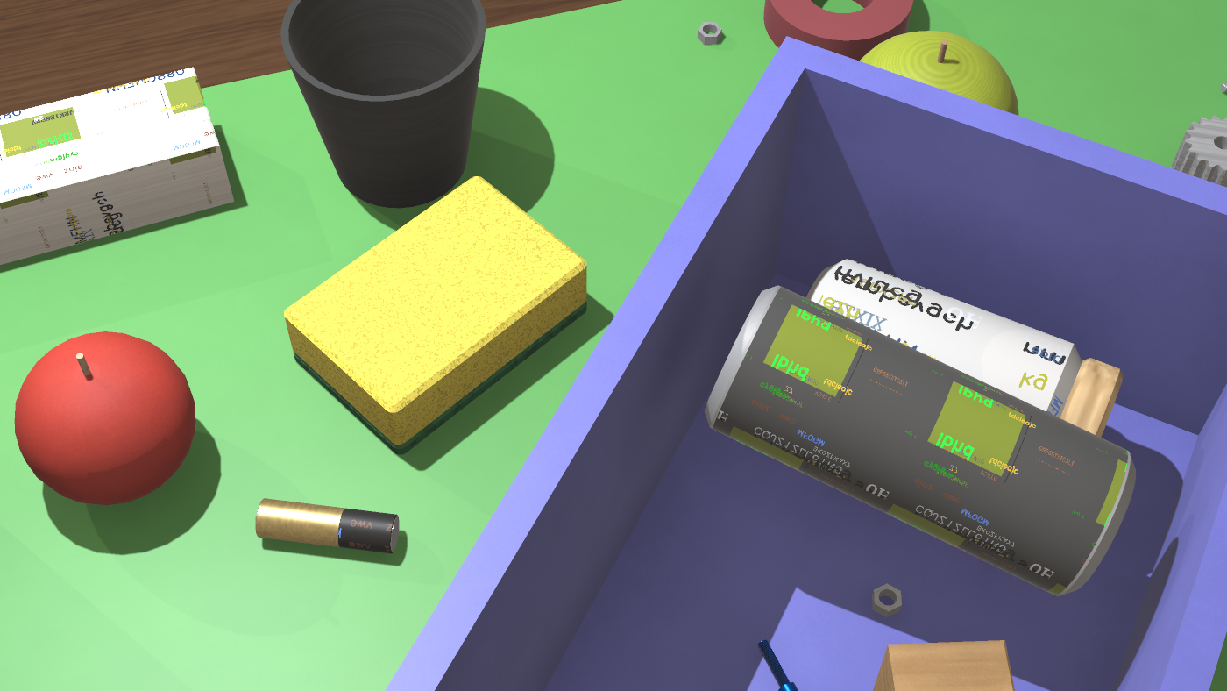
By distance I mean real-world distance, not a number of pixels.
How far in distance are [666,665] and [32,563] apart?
0.763ft

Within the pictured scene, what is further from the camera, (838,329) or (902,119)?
(902,119)

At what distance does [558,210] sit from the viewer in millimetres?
708

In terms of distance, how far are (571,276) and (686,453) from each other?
0.08 m

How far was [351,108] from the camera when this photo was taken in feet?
2.12

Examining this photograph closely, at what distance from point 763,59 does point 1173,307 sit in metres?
0.24

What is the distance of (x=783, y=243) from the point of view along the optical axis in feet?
2.19

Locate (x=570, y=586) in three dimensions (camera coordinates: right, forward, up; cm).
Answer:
(-1.4, 55.5, -8.0)

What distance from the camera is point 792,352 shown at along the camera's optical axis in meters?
0.54

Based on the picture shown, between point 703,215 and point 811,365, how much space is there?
0.202 feet

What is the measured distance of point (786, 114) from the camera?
59.2cm

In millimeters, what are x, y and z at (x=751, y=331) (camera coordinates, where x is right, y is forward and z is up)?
(44, 538, 4)

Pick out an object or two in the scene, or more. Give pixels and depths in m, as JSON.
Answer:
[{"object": "bolt", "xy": [776, 667], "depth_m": 0.579}]

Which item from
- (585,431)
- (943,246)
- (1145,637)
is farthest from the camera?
(943,246)

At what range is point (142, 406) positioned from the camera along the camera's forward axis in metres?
0.59

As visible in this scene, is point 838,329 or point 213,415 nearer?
point 838,329

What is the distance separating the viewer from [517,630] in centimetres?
51.1

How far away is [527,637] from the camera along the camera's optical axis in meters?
0.53
